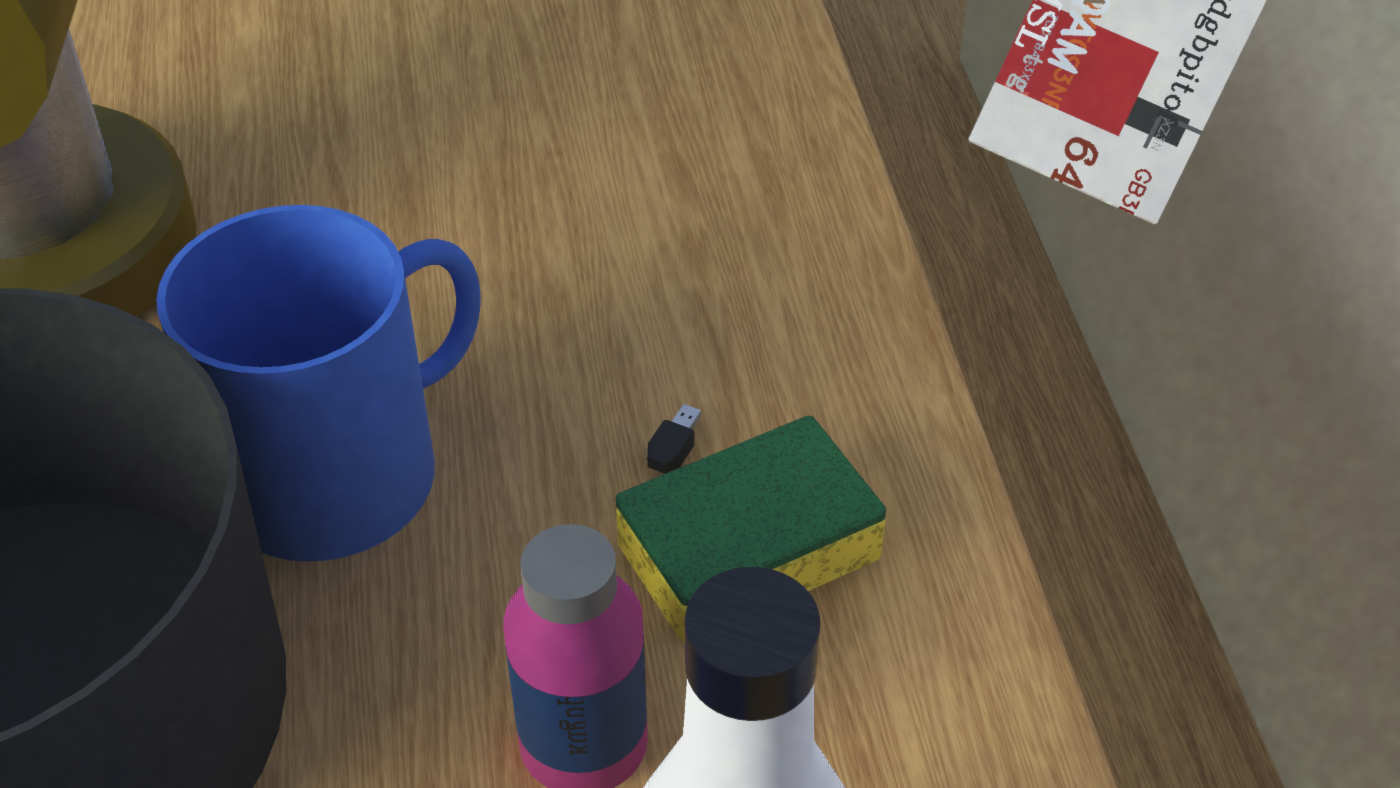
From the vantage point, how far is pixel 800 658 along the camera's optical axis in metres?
0.40

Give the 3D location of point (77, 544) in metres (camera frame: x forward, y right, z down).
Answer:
(0.708, -0.241, 0.058)

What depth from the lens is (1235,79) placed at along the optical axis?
4.164ft

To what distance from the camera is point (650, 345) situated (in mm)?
787

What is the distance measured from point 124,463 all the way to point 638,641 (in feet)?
0.76

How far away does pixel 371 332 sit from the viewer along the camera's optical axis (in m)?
0.64

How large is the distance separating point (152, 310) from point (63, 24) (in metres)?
0.14

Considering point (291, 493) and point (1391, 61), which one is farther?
point (1391, 61)

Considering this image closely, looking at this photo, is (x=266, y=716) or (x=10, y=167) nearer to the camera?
(x=266, y=716)

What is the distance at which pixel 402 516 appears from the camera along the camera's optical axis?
71.4cm

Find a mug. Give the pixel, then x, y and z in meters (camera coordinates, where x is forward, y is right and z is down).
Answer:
[333,411], at (0.652, -0.131, 0.006)

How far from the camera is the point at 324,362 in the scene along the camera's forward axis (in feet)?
2.08

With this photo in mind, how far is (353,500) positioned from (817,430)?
0.589 feet

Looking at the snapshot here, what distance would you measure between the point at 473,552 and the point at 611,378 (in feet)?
0.35

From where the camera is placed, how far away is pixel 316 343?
74.0 centimetres

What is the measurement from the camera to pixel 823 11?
0.95 m

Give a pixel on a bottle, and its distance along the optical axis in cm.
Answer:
(576, 662), 58.3 cm

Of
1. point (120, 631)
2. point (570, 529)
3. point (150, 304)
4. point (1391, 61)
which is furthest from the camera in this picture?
point (1391, 61)

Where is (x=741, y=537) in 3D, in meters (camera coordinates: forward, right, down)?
(0.676, 0.015, 0.053)
